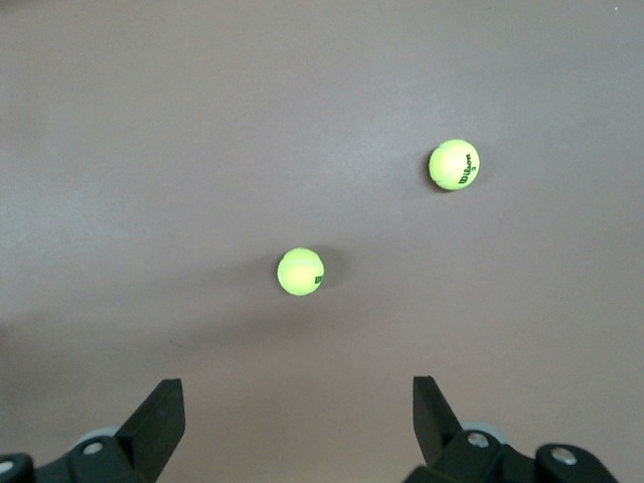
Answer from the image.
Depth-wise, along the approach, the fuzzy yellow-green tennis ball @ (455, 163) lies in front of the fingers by 14.9 inches.
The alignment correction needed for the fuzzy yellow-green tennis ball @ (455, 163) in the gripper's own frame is 7.6 inches to the right and 4.9 inches up.
